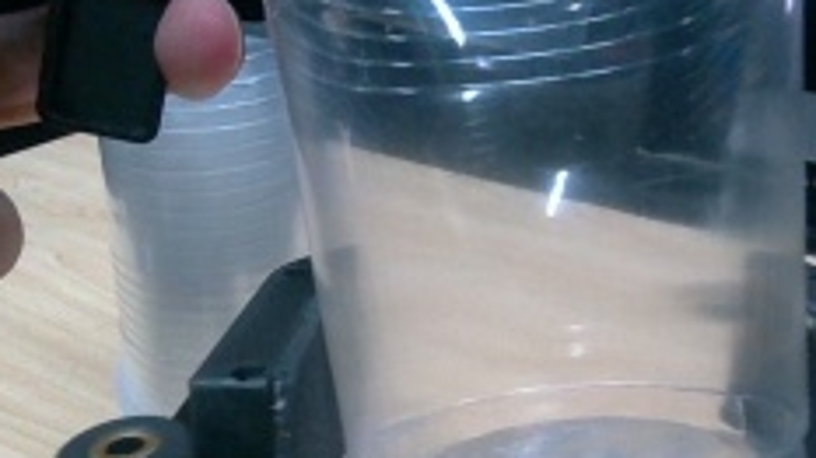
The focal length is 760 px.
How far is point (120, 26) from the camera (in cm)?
13.1
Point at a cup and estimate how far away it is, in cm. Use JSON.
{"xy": [541, 99], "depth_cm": 6.9}
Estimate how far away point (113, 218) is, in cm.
18.7
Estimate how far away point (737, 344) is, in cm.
7.7
